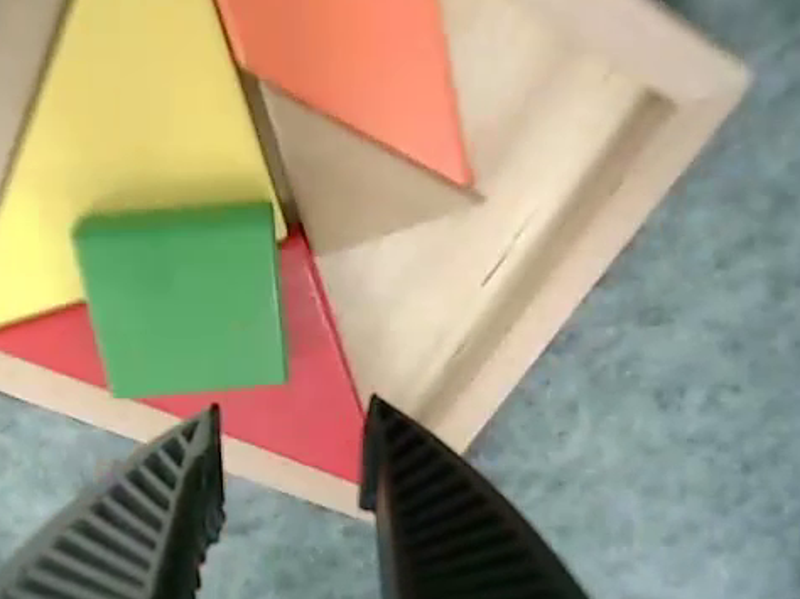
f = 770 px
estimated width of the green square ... 3.3 cm.
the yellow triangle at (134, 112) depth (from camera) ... 11.7 cm.
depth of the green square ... 13.3 cm.
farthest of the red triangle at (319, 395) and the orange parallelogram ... The red triangle.
